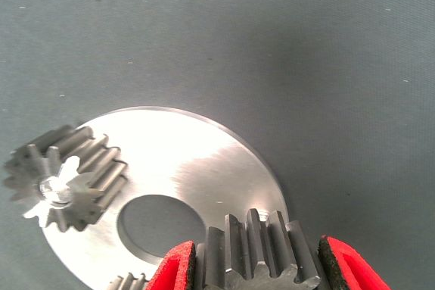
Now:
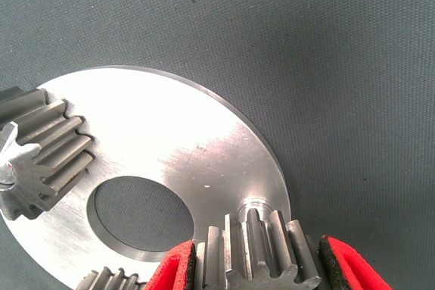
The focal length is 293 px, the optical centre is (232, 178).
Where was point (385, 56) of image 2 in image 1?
[359, 99]
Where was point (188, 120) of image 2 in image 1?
[204, 149]
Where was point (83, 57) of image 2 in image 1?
[120, 100]
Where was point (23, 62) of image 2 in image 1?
[71, 104]
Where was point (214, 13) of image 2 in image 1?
[226, 68]
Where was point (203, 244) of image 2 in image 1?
on the gripper
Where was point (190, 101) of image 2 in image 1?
[206, 135]
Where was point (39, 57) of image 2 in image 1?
[84, 100]
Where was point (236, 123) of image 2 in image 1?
[243, 151]
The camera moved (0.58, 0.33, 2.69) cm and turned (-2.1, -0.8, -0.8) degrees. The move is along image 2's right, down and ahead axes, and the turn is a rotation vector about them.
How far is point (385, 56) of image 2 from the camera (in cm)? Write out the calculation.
Match in image 1: (359, 99)
Lens distortion: small
Corrected for the turn = (359, 99) rotated by (2.1, 0.8, 0.8) degrees = (366, 89)
Parallax in y = 89 - 56 = 33 px
Pixels from centre = 89 - 178 = -89 px
Depth = (focal length × move down - pixels from centre × move ahead) / parallax = (293 × 0.33 - (-89) × 2.69) / 33 = (96.69 - (-239.41)) / 33 = 336.1 / 33 = 10.2 cm
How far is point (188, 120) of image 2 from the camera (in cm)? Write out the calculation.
Match in image 1: (204, 149)
Lens distortion: small
Corrected for the turn = (204, 149) rotated by (2.1, 0.8, 0.8) degrees = (208, 138)
Parallax in x = 208 - 188 = 20 px
Pixels from centre = 208 - 232 = -24 px
Depth = (focal length × move right - pixels from centre × move ahead) / parallax = (293 × 0.58 - (-24) × 2.69) / 20 = (169.94 - (-64.56)) / 20 = 234.5 / 20 = 11.7 cm
